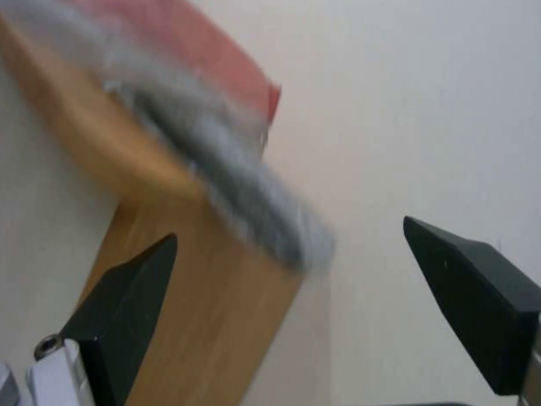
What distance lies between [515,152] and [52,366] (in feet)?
1.484

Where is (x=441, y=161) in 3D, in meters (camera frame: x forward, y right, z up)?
(0.373, 0.226, 0.041)

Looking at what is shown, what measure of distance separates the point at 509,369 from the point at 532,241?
347 mm

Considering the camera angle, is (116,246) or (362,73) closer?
(116,246)

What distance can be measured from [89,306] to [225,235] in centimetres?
11.6

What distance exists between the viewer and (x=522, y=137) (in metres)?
0.340

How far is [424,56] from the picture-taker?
15.42 inches

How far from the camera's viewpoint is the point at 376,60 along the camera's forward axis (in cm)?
41.7

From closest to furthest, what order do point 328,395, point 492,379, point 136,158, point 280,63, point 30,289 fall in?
point 492,379 < point 136,158 < point 30,289 < point 328,395 < point 280,63

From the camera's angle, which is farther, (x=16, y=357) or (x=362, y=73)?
(x=362, y=73)

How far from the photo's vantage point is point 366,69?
423mm

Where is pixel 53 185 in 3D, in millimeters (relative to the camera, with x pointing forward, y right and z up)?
(140, -110, 6)

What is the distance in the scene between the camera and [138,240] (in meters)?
0.136

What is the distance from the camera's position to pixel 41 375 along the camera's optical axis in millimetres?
65

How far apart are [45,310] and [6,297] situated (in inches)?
1.50

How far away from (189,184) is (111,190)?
0.037 meters

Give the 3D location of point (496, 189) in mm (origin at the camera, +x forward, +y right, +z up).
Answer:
(346, 279, 12)

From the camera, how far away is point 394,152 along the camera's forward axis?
398 millimetres

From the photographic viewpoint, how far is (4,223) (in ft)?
0.526

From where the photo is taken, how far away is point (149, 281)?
0.103m

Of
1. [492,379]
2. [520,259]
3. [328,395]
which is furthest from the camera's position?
[328,395]

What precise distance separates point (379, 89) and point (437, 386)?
30.9 cm

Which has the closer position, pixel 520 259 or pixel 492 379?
pixel 492 379
